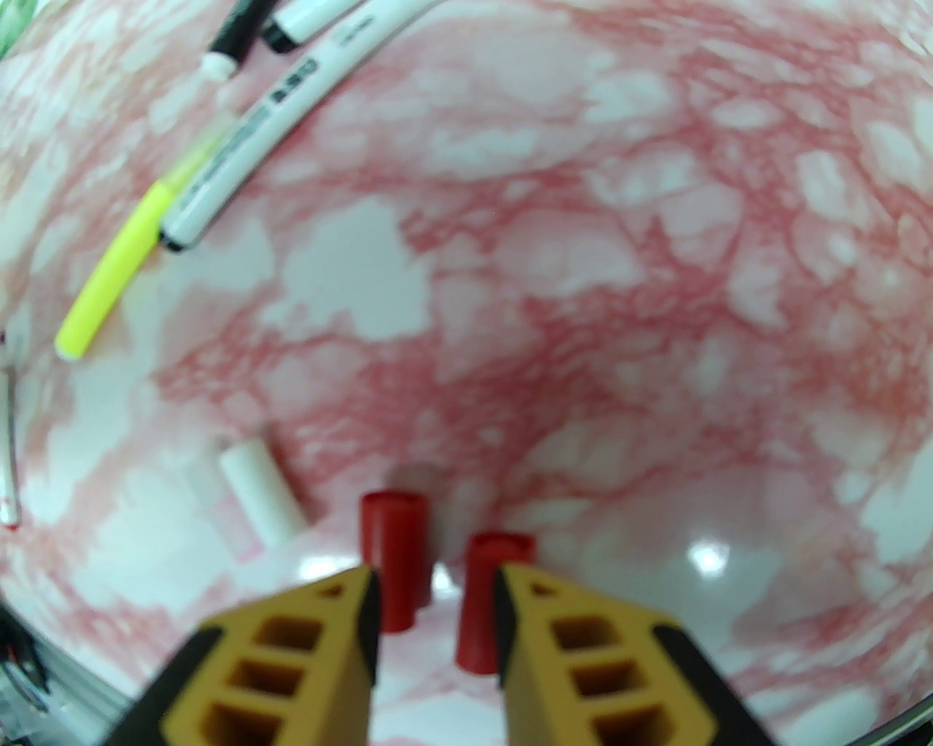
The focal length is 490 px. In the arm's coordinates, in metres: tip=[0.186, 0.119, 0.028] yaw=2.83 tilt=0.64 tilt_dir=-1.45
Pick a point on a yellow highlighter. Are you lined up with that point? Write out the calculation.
Yellow highlighter: pixel (137, 237)
Going straight down, the gripper lands at: (471, 565)
Offset right in the picture: about -0.124 m
Offset up in the picture: about 0.098 m
Picture right, in the arm's axes = (cos(yaw), sin(yaw)) = (cos(2.83), sin(2.83)) = (-0.952, 0.307)
Picture up, in the arm's axes = (-sin(yaw), cos(yaw)) = (-0.307, -0.952)
Move = offset right * picture right + offset up * picture up = -0.124 * (-0.952, 0.307) + 0.098 * (-0.307, -0.952) = (0.088, -0.131) m
New position = tip + move = (0.186, 0.119) + (0.088, -0.131) = (0.274, -0.012) m
Distance to move = sqrt(0.088^2 + (-0.131)^2) = 0.158 m
Lined up (within 0.02 m)? 0.158 >= 0.02, so no
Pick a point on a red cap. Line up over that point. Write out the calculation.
Red cap: pixel (393, 519)
Going straight down, the gripper lands at: (471, 565)
Offset right in the picture: about -0.019 m
Offset up in the picture: about 0.011 m
Picture right, in the arm's axes = (cos(yaw), sin(yaw)) = (cos(2.83), sin(2.83)) = (-0.952, 0.307)
Picture up, in the arm's axes = (-sin(yaw), cos(yaw)) = (-0.307, -0.952)
Move = offset right * picture right + offset up * picture up = -0.019 * (-0.952, 0.307) + 0.011 * (-0.307, -0.952) = (0.015, -0.016) m
New position = tip + move = (0.186, 0.119) + (0.015, -0.016) = (0.201, 0.103) m
Distance to move = sqrt(0.015^2 + (-0.016)^2) = 0.022 m
Lined up to begin with (within 0.02 m)? 0.022 >= 0.02, so no
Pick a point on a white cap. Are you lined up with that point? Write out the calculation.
White cap: pixel (219, 68)
Going straight down, the gripper lands at: (471, 565)
Offset right in the picture: about -0.093 m
Offset up in the picture: about 0.161 m
Picture right, in the arm's axes = (cos(yaw), sin(yaw)) = (cos(2.83), sin(2.83)) = (-0.952, 0.307)
Picture up, in the arm's axes = (-sin(yaw), cos(yaw)) = (-0.307, -0.952)
Move = offset right * picture right + offset up * picture up = -0.093 * (-0.952, 0.307) + 0.161 * (-0.307, -0.952) = (0.039, -0.182) m
New position = tip + move = (0.186, 0.119) + (0.039, -0.182) = (0.225, -0.063) m
Distance to move = sqrt(0.039^2 + (-0.182)^2) = 0.186 m
Lined up (within 0.02 m)? 0.186 >= 0.02, so no
